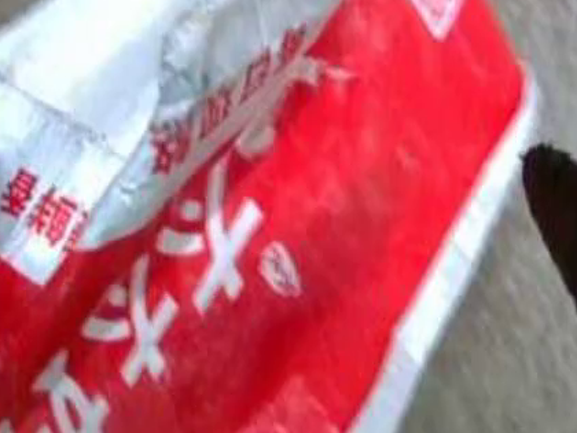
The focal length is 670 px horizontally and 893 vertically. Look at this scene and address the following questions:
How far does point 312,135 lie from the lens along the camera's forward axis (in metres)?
0.151

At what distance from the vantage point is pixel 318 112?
15.3 centimetres

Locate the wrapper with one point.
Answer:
(235, 245)

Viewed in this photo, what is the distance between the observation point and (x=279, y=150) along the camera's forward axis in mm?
147

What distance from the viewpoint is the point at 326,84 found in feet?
0.507
